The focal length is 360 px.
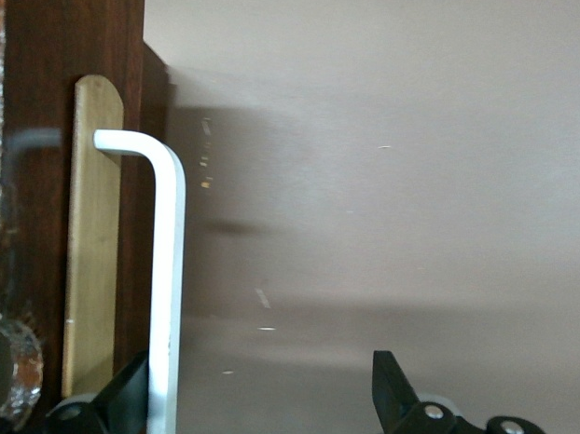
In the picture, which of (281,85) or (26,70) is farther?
(281,85)

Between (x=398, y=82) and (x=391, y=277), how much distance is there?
144mm

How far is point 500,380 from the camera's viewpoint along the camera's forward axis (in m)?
0.261

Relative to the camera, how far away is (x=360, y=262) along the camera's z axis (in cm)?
26.9

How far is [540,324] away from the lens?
259mm

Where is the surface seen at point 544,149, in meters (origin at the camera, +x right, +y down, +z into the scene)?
(0.183, -0.049, 0.258)

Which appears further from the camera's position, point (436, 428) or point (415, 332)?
point (415, 332)

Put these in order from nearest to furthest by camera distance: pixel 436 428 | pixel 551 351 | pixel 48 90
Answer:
1. pixel 436 428
2. pixel 48 90
3. pixel 551 351

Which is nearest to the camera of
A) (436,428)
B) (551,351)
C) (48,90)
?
(436,428)

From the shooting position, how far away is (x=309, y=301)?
10.74 inches

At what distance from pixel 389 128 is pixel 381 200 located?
2.13 inches

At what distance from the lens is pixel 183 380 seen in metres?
0.281

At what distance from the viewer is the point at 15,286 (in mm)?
111

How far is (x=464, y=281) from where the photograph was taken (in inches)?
10.35

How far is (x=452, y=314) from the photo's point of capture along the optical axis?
26.4 cm

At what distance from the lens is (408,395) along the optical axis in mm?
114

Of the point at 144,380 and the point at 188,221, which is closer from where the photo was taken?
the point at 144,380

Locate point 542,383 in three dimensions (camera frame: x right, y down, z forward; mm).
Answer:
(184, 121, 259)

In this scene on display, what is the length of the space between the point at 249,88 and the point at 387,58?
10.5cm

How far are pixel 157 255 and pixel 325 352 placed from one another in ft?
0.594

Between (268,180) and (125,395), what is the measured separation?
183 millimetres

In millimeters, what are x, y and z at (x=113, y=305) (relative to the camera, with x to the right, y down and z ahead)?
(-76, 39, 155)

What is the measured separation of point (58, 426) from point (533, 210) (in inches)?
11.66
